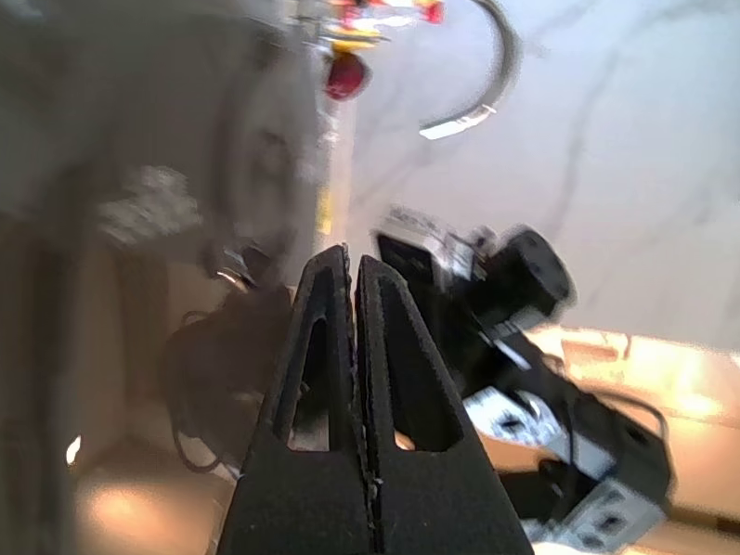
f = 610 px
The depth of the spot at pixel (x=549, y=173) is 810 millimeters.
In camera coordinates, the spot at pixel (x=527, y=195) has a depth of 826 millimeters.
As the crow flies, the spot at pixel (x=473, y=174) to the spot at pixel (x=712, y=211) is 293 millimeters.
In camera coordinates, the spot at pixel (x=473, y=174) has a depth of 825 millimeters.
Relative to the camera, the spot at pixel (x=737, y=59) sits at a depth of 751 millimeters.
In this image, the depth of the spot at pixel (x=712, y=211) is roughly 810 millimeters.
